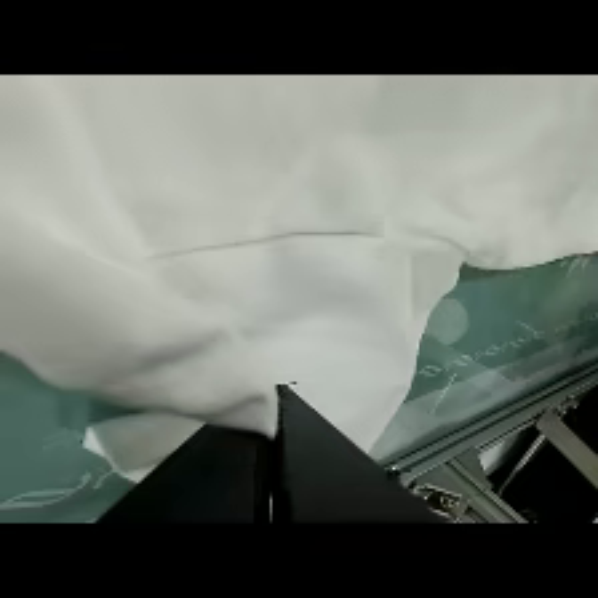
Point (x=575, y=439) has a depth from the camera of 544 millimetres.
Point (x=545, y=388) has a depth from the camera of 514 millimetres.
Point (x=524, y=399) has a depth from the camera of 494 millimetres.
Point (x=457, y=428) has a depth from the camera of 433 millimetres.
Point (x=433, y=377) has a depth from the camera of 343 millimetres.
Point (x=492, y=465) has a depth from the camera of 568 millimetres.
